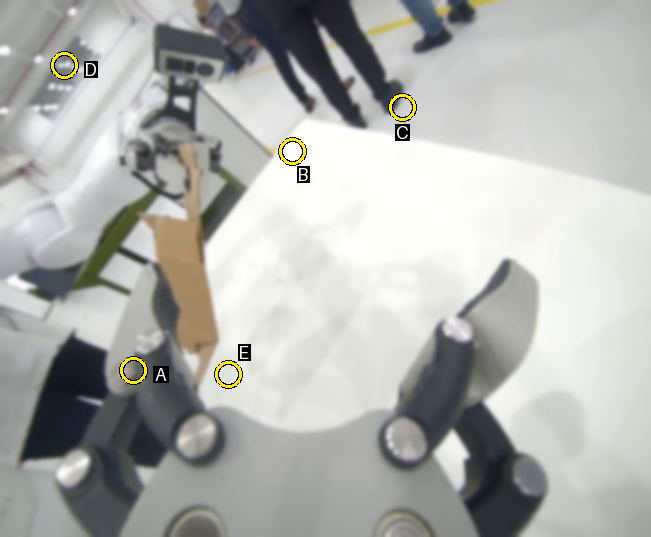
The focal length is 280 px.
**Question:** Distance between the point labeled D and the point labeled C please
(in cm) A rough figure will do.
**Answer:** 629

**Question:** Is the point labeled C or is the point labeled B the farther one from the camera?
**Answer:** point labeled C

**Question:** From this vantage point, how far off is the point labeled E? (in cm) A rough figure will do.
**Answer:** 46

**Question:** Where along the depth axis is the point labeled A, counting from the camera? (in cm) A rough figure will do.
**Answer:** 8

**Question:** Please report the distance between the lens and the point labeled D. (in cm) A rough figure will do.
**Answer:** 402

